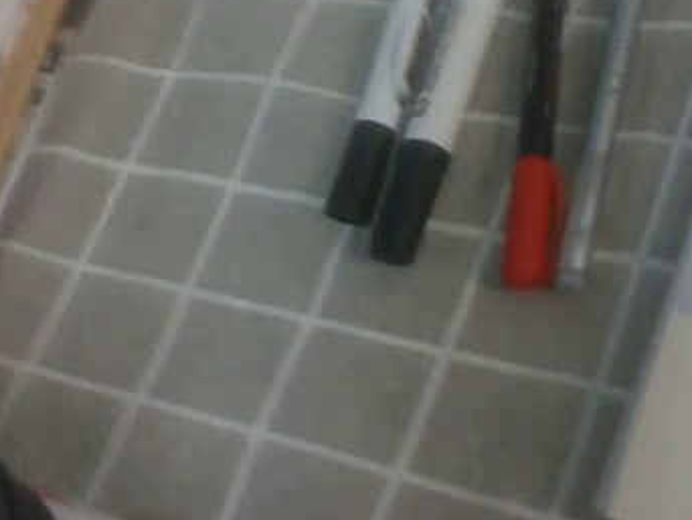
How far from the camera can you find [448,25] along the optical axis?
0.392 metres

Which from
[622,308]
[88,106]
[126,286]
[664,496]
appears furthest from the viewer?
[88,106]

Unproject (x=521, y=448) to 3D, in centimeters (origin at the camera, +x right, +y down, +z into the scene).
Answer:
(4.8, 5.2, 33.6)

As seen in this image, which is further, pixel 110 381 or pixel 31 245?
pixel 31 245

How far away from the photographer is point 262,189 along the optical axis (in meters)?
0.409

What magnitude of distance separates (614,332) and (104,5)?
248 mm

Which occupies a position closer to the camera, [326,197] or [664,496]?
[664,496]

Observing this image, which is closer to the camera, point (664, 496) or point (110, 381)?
point (664, 496)

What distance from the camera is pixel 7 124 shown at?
46.1 cm

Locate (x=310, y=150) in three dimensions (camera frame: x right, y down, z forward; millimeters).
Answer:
(-12, -37, 408)

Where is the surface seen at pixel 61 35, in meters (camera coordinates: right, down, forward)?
(-0.109, -0.086, 0.476)

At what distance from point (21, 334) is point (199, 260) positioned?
0.069m

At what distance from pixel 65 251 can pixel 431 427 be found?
156 millimetres

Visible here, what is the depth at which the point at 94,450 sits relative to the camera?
0.392 meters

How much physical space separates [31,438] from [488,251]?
0.529 feet

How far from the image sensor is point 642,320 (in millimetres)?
337

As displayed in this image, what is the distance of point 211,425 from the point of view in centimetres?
37.9

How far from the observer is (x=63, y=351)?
1.356ft

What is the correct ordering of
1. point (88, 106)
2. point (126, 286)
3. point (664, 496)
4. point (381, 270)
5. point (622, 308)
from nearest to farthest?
1. point (664, 496)
2. point (622, 308)
3. point (381, 270)
4. point (126, 286)
5. point (88, 106)

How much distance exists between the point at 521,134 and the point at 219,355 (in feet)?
0.384

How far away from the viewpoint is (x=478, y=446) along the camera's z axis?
0.341 m

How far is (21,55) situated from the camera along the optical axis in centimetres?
46.6

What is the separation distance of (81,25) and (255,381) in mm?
177
